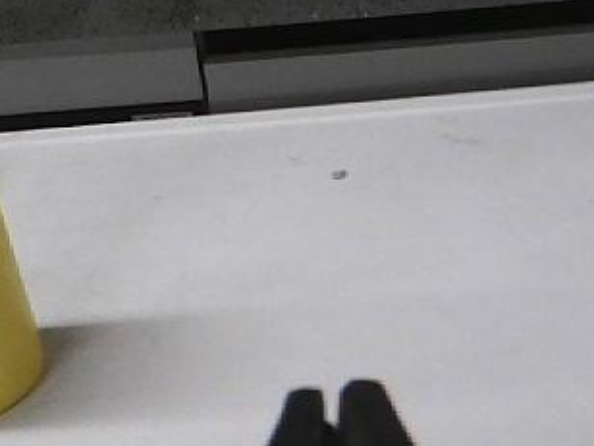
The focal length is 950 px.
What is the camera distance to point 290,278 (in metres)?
0.441

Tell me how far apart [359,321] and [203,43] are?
0.256m

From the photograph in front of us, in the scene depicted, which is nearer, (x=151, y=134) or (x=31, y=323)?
(x=31, y=323)

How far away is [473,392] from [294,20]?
0.909 feet

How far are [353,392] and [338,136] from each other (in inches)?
17.93

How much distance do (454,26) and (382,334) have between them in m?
0.267

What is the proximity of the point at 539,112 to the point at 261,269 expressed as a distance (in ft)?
0.690

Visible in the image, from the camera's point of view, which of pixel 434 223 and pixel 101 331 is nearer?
pixel 101 331

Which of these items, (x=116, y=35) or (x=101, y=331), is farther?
(x=116, y=35)

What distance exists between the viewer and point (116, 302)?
0.439m

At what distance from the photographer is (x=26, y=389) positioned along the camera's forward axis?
385 mm

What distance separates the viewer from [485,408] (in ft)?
1.162

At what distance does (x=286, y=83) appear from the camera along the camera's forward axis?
60.2 centimetres

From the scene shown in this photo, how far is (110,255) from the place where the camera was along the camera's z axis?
474 mm

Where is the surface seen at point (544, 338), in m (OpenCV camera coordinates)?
(0.101, 0.047, 0.384)

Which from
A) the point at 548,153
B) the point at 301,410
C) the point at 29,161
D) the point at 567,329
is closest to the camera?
the point at 301,410

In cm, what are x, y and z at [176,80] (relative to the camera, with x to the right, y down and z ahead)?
(-7.6, -9.0, 60.2)

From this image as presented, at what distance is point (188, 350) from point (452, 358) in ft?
0.362

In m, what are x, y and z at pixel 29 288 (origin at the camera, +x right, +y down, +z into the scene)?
(-0.126, 0.031, 0.458)

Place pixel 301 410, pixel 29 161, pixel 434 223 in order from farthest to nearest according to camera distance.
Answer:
pixel 29 161 → pixel 434 223 → pixel 301 410

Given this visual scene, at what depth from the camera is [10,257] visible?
370mm

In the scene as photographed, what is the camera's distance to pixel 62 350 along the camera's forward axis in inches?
16.23

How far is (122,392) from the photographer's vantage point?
384 mm
